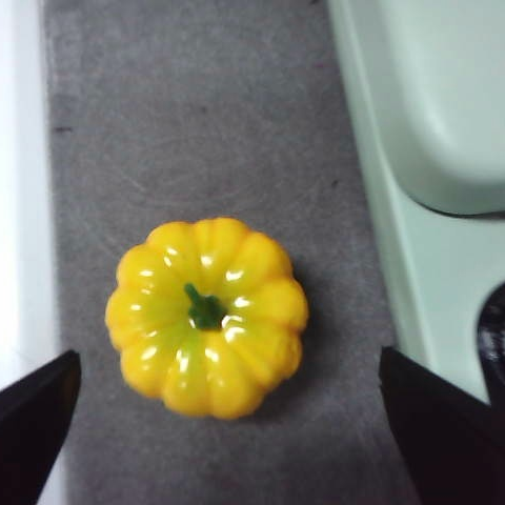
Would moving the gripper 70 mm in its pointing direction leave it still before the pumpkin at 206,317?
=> nope
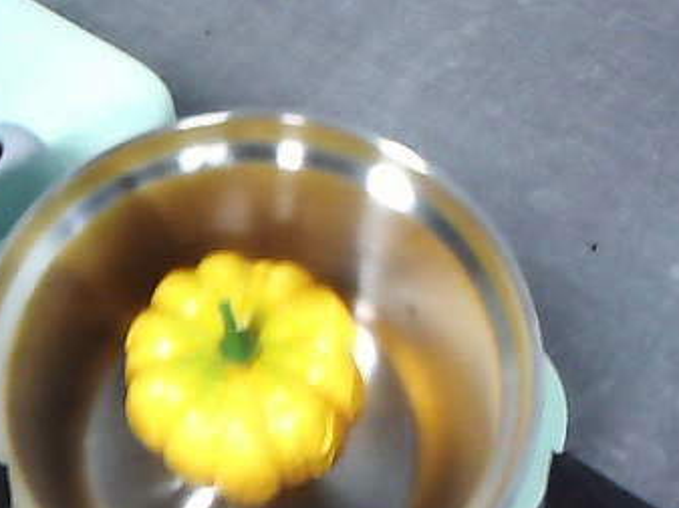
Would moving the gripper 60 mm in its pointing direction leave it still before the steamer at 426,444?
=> yep
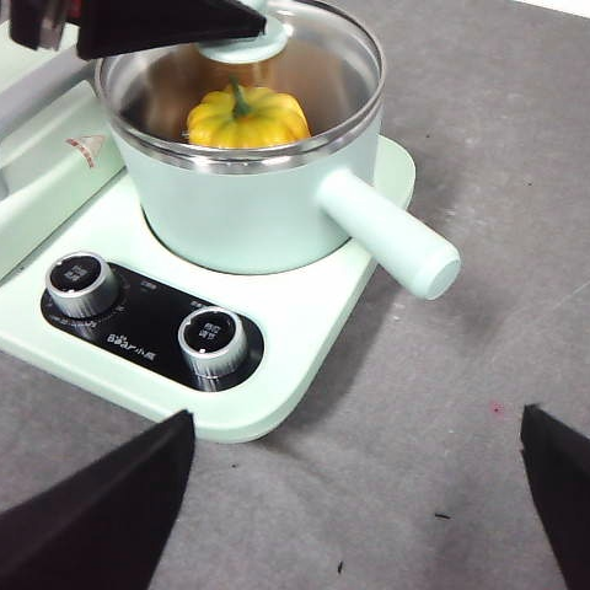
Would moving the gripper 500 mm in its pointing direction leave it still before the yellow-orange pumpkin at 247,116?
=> nope
